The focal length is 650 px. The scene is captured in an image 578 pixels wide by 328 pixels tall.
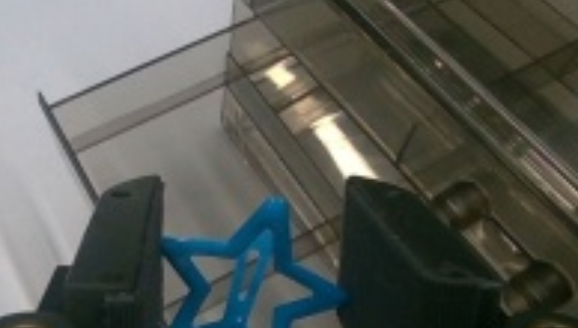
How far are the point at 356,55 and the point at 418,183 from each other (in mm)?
39

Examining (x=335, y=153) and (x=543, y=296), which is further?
(x=335, y=153)

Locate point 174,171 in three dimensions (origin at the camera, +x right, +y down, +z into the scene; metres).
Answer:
(-0.047, 0.003, 0.263)

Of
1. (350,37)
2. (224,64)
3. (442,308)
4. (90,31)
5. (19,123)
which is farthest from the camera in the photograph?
(90,31)

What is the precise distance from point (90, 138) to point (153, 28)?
113 millimetres

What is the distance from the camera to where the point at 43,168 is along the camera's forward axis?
0.253m

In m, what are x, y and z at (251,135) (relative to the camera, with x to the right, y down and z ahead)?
(-0.015, -0.011, 0.251)

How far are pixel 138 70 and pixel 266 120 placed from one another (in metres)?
0.047

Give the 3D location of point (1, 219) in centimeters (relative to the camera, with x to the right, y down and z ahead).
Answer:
(-11.1, 2.1, 23.6)

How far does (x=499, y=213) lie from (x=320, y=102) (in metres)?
0.064

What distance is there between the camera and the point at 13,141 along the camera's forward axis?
0.848ft

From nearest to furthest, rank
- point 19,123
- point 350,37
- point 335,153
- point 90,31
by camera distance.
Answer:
1. point 350,37
2. point 335,153
3. point 19,123
4. point 90,31

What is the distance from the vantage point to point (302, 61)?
0.202m

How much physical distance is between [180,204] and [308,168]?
0.064 metres

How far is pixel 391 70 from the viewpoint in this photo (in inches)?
6.86

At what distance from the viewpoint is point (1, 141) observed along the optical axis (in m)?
0.257

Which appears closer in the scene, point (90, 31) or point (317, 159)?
point (317, 159)

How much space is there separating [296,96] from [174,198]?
75 millimetres

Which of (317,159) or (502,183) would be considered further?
(317,159)

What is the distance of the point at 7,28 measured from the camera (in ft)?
0.969

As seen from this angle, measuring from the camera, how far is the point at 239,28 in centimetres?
22.3

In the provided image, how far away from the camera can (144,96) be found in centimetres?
21.8

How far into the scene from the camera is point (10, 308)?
0.217 metres
